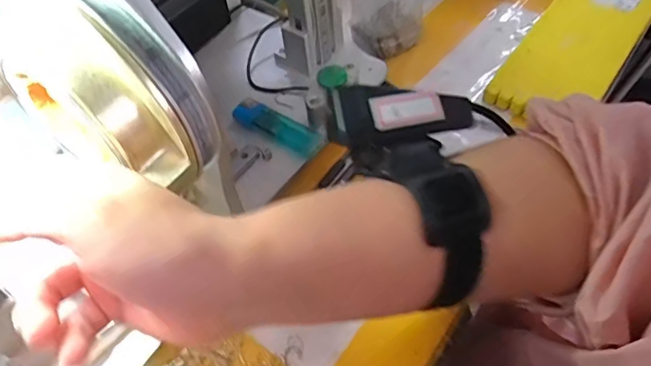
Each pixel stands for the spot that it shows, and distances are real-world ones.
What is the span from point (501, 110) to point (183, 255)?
32.3 centimetres

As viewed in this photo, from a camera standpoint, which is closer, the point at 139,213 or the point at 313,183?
the point at 139,213

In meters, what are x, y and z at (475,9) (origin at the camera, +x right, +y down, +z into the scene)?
(0.154, -0.179, 0.532)

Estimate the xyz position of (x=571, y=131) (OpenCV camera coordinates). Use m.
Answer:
(0.122, -0.026, 0.255)

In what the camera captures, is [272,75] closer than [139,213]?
No

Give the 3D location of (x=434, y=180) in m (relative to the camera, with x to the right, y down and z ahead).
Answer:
(0.049, -0.001, 0.232)

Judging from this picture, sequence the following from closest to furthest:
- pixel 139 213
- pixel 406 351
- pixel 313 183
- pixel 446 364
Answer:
pixel 139 213, pixel 406 351, pixel 313 183, pixel 446 364

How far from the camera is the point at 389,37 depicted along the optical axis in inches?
18.43

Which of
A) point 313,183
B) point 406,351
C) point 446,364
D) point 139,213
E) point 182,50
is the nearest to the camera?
point 139,213

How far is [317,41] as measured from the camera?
0.427m

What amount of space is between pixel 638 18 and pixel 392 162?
37.6cm

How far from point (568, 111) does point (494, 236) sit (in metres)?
0.082

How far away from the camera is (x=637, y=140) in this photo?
25.3cm

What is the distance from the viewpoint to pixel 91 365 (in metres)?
0.292

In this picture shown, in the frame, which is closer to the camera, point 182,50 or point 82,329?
point 82,329

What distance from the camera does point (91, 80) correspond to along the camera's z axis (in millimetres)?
206

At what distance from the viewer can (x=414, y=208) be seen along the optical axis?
0.746ft

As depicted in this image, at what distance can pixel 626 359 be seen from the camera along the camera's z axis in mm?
229

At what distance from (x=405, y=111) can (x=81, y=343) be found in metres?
0.174

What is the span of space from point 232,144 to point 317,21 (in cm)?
12.2

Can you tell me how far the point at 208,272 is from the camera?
190 millimetres

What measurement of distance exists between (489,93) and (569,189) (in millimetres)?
200

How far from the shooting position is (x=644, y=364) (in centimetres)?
22.2
